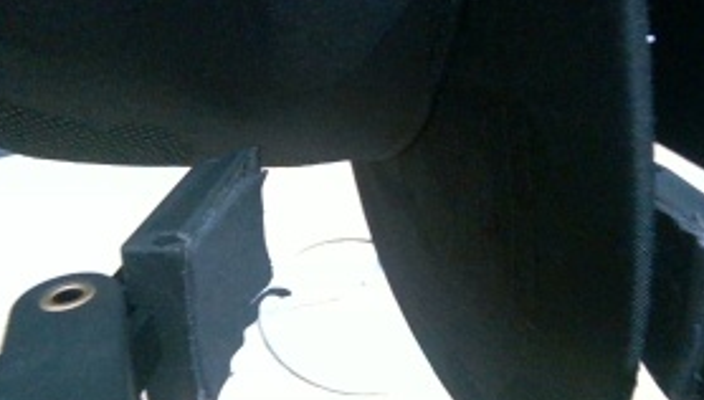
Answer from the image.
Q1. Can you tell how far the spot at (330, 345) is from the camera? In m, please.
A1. 0.356 metres.

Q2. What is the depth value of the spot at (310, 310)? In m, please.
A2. 0.375 metres.

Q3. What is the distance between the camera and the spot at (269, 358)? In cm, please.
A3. 34.5 centimetres.

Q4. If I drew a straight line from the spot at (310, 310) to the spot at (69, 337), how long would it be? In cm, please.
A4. 31.6 centimetres.

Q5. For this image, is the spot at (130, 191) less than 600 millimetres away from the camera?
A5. Yes.

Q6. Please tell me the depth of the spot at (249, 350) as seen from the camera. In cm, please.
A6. 34.9 centimetres.

